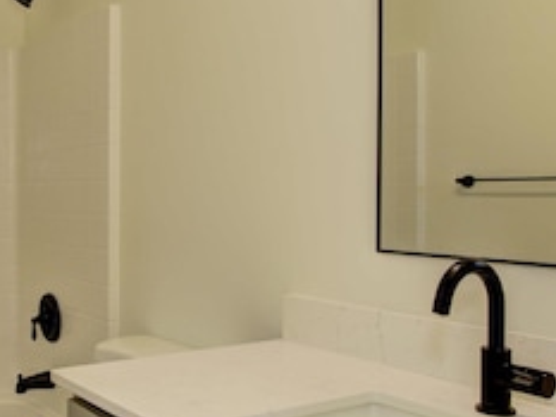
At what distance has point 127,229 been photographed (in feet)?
6.97

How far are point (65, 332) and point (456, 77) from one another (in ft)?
5.53

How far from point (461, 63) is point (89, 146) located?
1.33 m

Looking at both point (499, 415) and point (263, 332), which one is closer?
point (499, 415)

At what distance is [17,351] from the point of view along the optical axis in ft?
8.96

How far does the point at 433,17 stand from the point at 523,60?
0.62 feet

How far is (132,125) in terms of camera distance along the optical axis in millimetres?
2093

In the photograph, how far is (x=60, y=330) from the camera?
2.43m

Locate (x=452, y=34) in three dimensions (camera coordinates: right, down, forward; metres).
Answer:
(0.30, -0.32, 1.34)

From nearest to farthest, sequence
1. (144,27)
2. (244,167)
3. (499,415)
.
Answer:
1. (499,415)
2. (244,167)
3. (144,27)

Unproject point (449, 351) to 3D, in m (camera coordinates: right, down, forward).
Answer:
(0.27, 0.24, 1.26)

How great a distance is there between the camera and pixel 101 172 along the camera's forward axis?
2.18 meters

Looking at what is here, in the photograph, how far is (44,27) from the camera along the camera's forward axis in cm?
261

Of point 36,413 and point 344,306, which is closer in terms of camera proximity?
point 344,306

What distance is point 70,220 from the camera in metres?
2.36

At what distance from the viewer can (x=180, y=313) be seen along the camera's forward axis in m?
1.91

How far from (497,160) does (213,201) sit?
0.75m

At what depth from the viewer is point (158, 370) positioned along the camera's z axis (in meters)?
1.20

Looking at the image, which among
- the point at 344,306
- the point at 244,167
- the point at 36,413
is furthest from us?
the point at 36,413

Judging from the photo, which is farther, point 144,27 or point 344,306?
point 144,27

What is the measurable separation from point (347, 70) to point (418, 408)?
687mm

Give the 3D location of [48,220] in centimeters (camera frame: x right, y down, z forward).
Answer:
(-89, 5, 251)

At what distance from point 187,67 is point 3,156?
4.17ft
